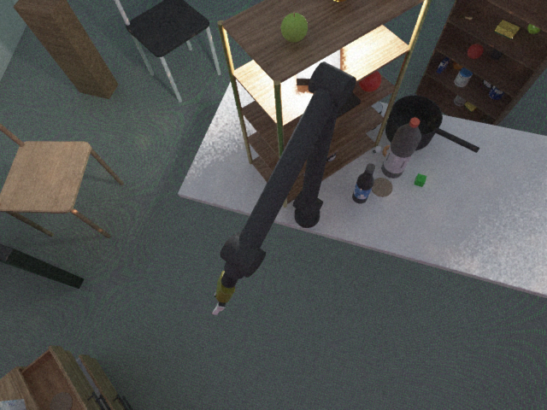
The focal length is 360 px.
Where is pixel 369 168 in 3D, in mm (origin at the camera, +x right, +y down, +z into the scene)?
(325, -123, 1216)

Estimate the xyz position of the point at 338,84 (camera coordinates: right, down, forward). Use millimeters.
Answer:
(143, -264, 786)

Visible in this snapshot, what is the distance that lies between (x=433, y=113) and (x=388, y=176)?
0.33 meters

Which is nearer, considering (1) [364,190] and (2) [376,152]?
(1) [364,190]

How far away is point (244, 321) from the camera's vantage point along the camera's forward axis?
203.1cm

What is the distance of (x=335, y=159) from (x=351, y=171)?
0.08 meters

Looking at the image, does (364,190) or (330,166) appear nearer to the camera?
(364,190)

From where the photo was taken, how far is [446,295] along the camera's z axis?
6.658ft

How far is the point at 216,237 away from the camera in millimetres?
2250

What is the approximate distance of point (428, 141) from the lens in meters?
1.47

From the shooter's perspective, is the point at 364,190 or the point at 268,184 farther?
the point at 364,190

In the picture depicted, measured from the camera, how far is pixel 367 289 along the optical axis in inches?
81.32

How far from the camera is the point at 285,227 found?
2253mm

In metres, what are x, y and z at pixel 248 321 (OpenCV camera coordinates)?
(-0.142, 0.658, 2.030)

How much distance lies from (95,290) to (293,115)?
5.870 feet

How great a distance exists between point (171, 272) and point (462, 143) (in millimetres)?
1687

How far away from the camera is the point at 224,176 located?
150.2 centimetres

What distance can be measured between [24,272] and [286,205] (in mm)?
1836

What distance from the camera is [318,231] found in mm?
1378

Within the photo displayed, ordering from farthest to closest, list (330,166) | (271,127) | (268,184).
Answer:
1. (330,166)
2. (271,127)
3. (268,184)

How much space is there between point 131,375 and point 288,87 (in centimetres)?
175.8

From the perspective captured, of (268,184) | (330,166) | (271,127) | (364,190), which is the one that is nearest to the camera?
(268,184)

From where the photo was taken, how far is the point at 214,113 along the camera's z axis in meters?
2.66
